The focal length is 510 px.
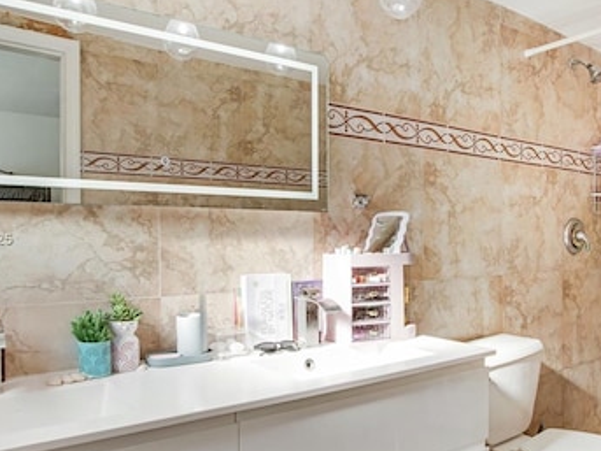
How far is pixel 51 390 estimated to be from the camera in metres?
1.24

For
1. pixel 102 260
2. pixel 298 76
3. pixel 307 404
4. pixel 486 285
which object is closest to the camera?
pixel 307 404

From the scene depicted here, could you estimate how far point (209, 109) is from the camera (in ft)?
5.27

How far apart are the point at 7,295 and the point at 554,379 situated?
2.39 metres

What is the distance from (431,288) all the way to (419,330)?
0.18 m

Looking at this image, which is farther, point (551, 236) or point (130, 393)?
point (551, 236)

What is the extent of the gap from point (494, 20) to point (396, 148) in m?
0.90

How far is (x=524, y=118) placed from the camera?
2429mm

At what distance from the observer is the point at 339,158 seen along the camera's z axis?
6.06 feet

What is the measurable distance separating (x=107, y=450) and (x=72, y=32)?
1048mm

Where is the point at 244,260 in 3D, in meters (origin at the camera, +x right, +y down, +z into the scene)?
(-0.17, 0.11, 1.65)

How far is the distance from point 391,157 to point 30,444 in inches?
58.7

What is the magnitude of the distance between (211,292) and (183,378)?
0.30 m

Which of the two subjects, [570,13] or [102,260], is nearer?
[102,260]

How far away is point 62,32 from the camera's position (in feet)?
4.62

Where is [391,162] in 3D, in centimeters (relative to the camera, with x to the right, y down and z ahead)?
(36, -24, 197)

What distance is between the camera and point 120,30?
1.47 meters

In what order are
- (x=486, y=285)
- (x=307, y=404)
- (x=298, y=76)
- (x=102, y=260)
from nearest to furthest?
(x=307, y=404)
(x=102, y=260)
(x=298, y=76)
(x=486, y=285)

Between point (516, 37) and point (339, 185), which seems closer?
point (339, 185)

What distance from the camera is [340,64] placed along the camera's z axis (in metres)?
1.86

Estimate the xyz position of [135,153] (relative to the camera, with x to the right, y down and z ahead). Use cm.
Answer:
(-45, -20, 148)

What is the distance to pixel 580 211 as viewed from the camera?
2689mm

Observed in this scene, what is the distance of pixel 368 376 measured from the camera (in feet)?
4.12
